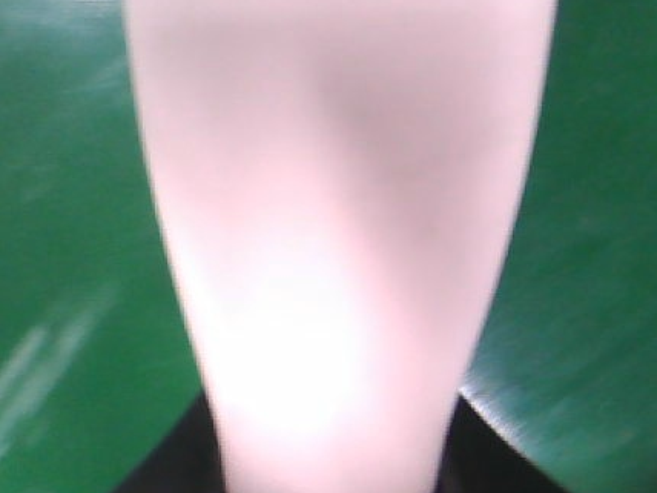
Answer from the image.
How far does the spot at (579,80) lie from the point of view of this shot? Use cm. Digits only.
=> 18.0
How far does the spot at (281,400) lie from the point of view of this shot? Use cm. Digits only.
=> 8.4
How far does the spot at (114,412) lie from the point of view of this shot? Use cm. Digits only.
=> 21.4
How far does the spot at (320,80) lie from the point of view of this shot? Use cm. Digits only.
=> 7.6
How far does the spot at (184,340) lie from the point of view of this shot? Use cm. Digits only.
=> 20.4
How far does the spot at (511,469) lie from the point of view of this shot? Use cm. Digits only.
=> 8.3
